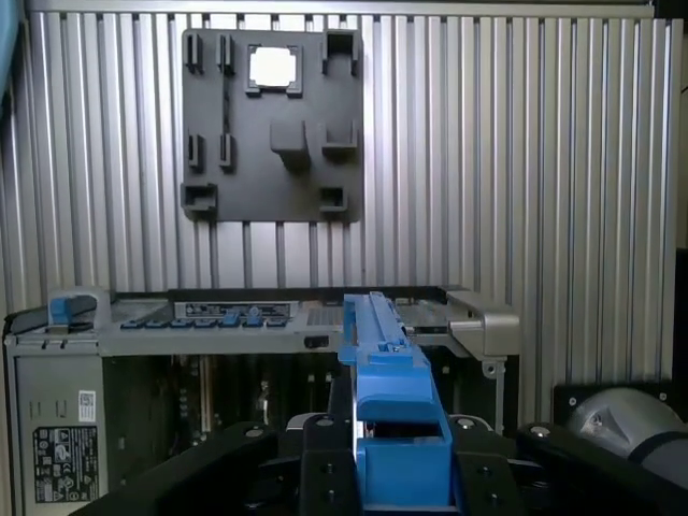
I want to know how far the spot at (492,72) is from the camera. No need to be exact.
0.51 m
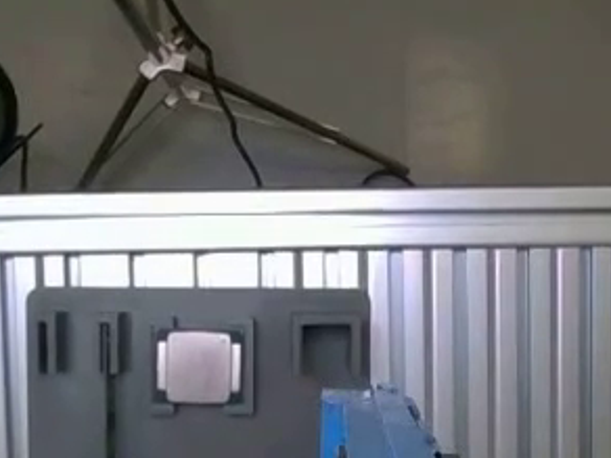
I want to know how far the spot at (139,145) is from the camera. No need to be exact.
1.28 m
